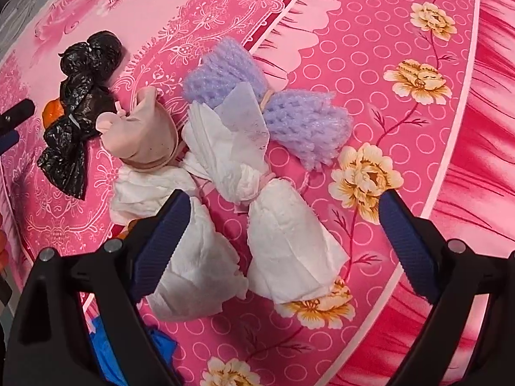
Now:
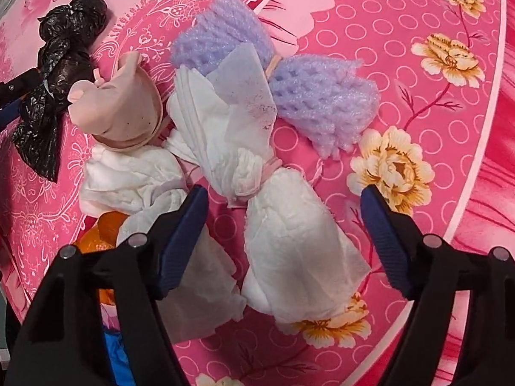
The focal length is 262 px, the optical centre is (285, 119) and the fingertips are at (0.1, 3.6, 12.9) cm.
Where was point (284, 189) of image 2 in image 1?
[275, 194]
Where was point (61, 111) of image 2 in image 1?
[86, 138]
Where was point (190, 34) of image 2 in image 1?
[198, 73]
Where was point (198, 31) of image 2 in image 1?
[205, 71]
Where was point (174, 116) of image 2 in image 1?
[188, 141]
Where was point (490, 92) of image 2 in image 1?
[457, 107]
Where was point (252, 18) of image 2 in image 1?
[248, 60]
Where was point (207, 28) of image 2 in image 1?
[212, 68]
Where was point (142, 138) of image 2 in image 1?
[162, 160]
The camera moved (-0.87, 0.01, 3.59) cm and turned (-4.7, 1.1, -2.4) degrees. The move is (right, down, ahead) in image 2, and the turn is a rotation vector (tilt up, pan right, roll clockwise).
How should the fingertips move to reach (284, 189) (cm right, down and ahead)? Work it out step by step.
Match in image 1: (275, 194)
Lens distortion: small
Corrected for the turn = (275, 194) rotated by (4.7, -1.1, 2.4) degrees = (268, 171)
Parallax in y = 171 − 189 = -18 px
Pixels from centre = 171 − 119 = 52 px
Depth = (focal length × move down − pixels from centre × move ahead) / parallax = (262 × 0.01 − 52 × 3.59) / (-18) = (2.62 − 186.68) / (-18) = -184.06 / (-18) = 10.2 cm
Right of the camera = (x − centre x) × depth / focal length = (284 − 285) × 10.2 / 262 = 0.0 cm
Down from the camera = (y − centre y) × depth / focal length = (189 − 119) × 10.2 / 262 = 2.7 cm
From the fingertips = (right, down, depth) − fingertips = (0.0, 2.7, 10.2) − (0.1, 3.6, 12.9) = (-0.1, -0.9, -2.7) cm
Between the fingers? maybe
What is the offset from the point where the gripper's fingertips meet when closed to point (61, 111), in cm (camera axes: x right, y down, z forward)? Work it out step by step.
Match in image 1: (86, 138)
Lens distortion: too large to triangulate
Depth by eye ≈ 16.1 cm
Right of the camera ≈ -19.0 cm
Down from the camera ≈ -0.7 cm
From the fingertips = (right, down, depth) − fingertips = (-19.0, -0.7, 16.1) − (0.1, 3.6, 12.9) = (-19.1, -4.3, 3.2) cm
Between the fingers? no
